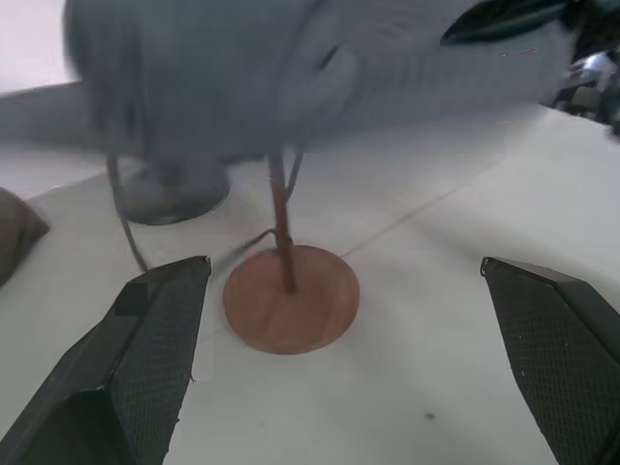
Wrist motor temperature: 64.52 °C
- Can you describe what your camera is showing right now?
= A large, blurry grey object fills the top of the view above a pale surface, where a round brown base with an upright post stands between two dark gripper fingers.
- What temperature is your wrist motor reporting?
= 64.52 °C
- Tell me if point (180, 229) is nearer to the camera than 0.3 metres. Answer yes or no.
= no
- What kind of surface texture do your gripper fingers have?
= A fine, grid-like texture
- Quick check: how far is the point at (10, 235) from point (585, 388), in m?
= 0.549
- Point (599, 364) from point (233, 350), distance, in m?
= 0.326
